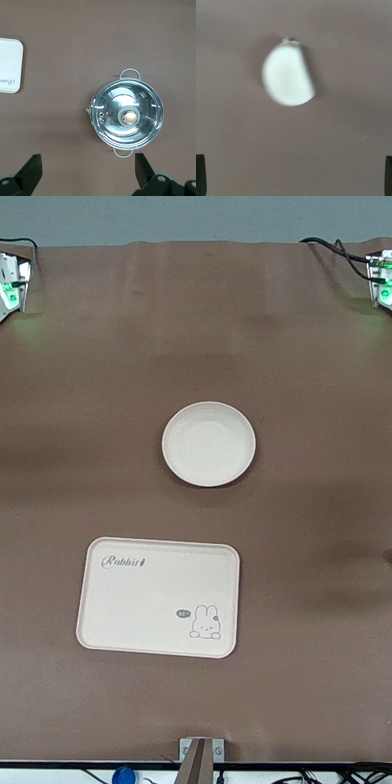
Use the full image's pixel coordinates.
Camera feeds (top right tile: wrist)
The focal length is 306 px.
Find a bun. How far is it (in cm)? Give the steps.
Pixel: (288, 75)
Endpoints: (276, 45), (295, 105)
Apparent span = sqrt((295 - 276)**2 + (105 - 45)**2) = 63 px
True span ~ 6.6 cm
Distance from the camera = focal length * true span / apparent span = 306 * 6.6 / 63 = 32.1 cm
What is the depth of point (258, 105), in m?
0.351
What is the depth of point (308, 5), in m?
0.322
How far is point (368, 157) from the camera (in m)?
0.373
